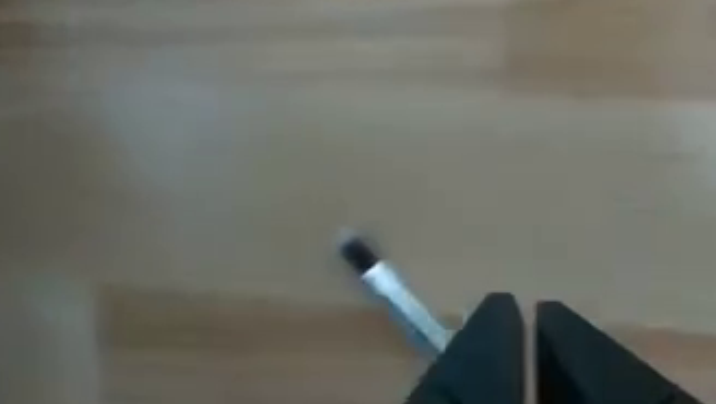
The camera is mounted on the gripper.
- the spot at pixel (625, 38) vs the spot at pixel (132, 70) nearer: the spot at pixel (625, 38)
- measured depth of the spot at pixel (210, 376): 165 millimetres
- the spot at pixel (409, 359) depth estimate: 150 millimetres
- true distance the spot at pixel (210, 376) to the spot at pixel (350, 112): 69 millimetres
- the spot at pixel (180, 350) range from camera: 166 millimetres
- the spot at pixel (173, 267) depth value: 161 millimetres
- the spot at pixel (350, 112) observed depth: 141 millimetres
